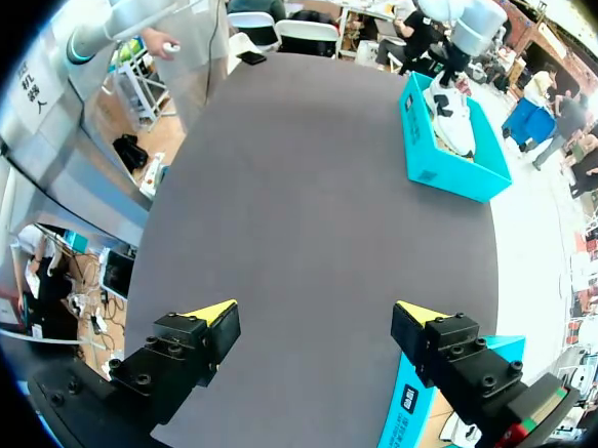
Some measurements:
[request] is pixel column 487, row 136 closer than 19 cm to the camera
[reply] no
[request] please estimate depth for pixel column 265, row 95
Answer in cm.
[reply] I'd say 61.1 cm.
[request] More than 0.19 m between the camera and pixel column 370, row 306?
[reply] yes
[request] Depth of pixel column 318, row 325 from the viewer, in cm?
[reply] Pixel column 318, row 325 sits about 38.8 cm away.
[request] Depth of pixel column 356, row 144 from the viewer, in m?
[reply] It's 0.542 m away.
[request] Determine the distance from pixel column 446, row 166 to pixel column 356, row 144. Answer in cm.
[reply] My estimate is 24.7 cm.
